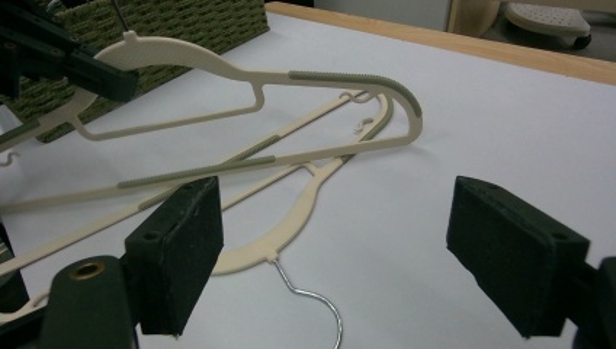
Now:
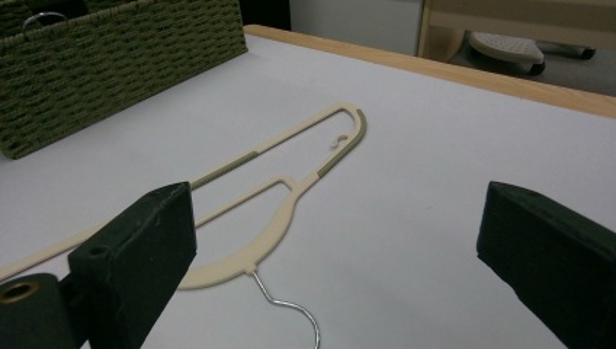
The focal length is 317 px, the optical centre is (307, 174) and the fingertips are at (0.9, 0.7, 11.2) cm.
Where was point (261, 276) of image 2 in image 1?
[283, 264]
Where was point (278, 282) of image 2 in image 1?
[300, 271]
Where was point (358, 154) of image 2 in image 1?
[383, 138]
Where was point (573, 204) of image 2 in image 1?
out of view
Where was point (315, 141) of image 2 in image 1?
[339, 125]
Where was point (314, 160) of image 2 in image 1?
[338, 145]
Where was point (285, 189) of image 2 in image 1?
[307, 175]
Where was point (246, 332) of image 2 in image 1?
[268, 320]
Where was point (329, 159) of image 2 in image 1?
[353, 143]
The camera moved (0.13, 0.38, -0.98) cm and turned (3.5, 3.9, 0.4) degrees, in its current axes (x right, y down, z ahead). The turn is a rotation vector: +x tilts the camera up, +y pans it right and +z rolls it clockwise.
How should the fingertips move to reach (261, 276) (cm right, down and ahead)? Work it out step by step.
Same point in image 1: (283, 264)
Lens distortion: small
Corrected for the turn = (283, 264) rotated by (-3.5, -3.9, -0.4) degrees = (261, 286)
Disparity in y = 286 - 276 = 10 px
Pixels from centre = 286 - 174 = 112 px
Depth = (focal length * move down - pixels from centre * move ahead) / disparity = (317 * 0.38 - 112 * (-0.98)) / 10 = (120.46 - (-109.76)) / 10 = 230.22 / 10 = 23.0 cm
Right of the camera = (x - centre x) * depth / focal length = (261 - 307) * 23.0 / 317 = -3.3 cm
Down from the camera = (y - centre y) * depth / focal length = (276 - 174) * 23.0 / 317 = 7.4 cm
From the fingertips = (right, down, depth) - fingertips = (-3.3, 7.4, 23.0) - (0.9, 0.7, 11.2) = (-4.2, 6.7, 11.8) cm
Is that point where the fingertips would close? no
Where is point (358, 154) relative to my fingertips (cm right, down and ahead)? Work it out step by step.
Same point in image 1: (383, 138)
Lens distortion: small
Corrected for the turn = (383, 138) rotated by (-3.5, -3.9, -0.4) degrees = (360, 157)
Disparity in y = 157 - 154 = 3 px, too small to triangulate
Depth ~ 32.2 cm
Right of the camera = (x - centre x) * depth / focal length = (358 - 307) * 32.2 / 317 = 5.2 cm
Down from the camera = (y - centre y) * depth / focal length = (154 - 174) * 32.2 / 317 = -2.0 cm
From the fingertips = (right, down, depth) - fingertips = (5.2, -2.0, 32.2) - (0.9, 0.7, 11.2) = (4.3, -2.7, 21.0) cm
Is that point where the fingertips would close? no
